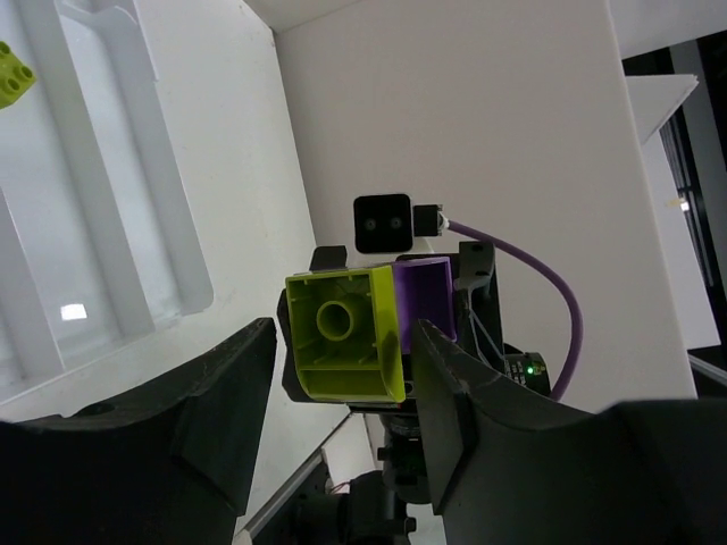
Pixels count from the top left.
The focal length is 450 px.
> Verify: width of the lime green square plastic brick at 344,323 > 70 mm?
No.
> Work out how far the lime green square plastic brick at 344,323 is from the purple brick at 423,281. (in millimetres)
36 mm.
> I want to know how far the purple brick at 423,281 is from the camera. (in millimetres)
170 mm.
